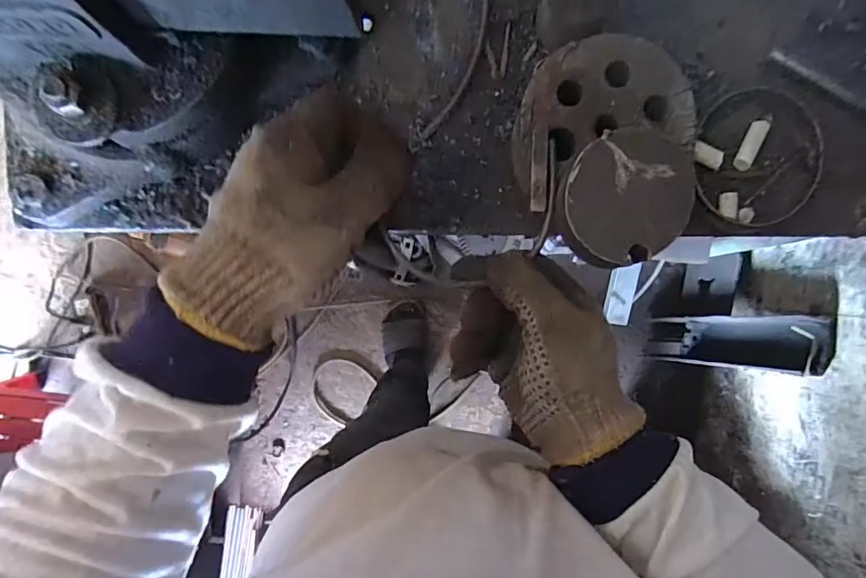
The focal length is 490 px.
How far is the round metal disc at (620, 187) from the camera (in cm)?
26.9
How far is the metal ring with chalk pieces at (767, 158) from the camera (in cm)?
33.7
